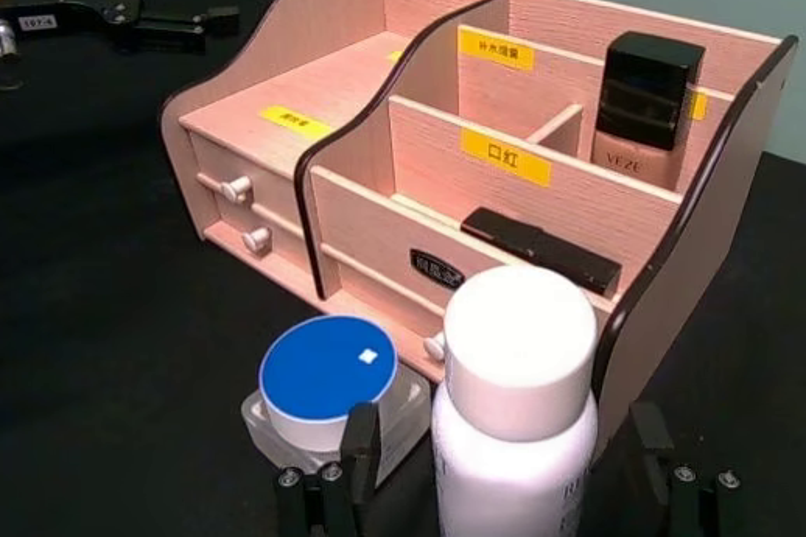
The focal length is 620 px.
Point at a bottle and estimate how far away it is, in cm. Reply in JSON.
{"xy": [515, 405], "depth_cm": 13.2}
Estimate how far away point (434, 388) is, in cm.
29.5
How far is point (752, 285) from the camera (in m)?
0.352
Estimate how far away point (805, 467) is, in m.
0.263
